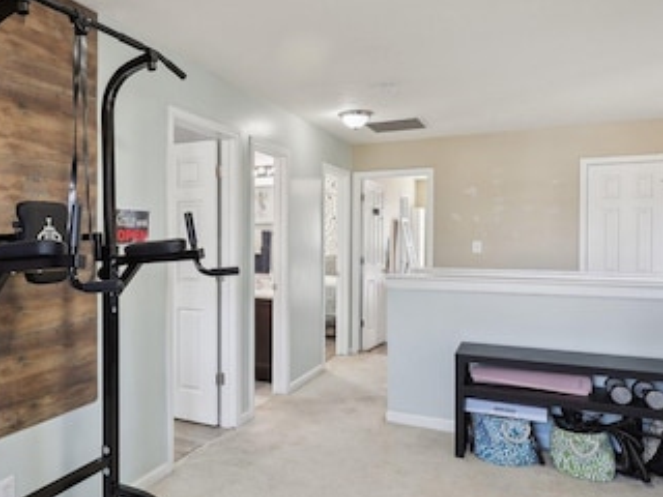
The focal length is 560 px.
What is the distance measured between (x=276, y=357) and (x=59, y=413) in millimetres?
2538

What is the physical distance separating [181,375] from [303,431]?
942 mm

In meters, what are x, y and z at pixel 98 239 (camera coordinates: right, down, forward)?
(-0.84, -0.03, 1.92)

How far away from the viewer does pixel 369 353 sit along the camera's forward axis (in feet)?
21.2

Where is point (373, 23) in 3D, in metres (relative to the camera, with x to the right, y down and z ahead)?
(0.18, -1.10, 2.81)

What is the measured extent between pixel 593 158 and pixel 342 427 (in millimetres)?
3563

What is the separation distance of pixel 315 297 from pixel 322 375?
739 mm

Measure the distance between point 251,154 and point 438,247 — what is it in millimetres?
2852

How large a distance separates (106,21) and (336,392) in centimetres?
341

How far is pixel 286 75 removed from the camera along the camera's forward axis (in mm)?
3604

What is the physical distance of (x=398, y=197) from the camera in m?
7.37

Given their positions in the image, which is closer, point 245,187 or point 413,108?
point 245,187

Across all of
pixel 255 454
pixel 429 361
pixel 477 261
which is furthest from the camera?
pixel 477 261

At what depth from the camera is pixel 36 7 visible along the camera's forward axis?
82.3 inches

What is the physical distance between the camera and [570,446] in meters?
3.34

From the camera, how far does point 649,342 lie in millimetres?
3651

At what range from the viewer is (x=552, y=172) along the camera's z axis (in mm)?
5828

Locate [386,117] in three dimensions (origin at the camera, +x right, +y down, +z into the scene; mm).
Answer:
(426, -1129, 4976)

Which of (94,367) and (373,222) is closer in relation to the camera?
(94,367)

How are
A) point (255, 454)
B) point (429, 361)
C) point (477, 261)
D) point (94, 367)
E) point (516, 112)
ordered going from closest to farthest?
point (94, 367) → point (255, 454) → point (429, 361) → point (516, 112) → point (477, 261)

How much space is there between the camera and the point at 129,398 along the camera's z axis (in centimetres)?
270

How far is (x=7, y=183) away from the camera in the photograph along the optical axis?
198 cm

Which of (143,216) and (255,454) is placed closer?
(143,216)
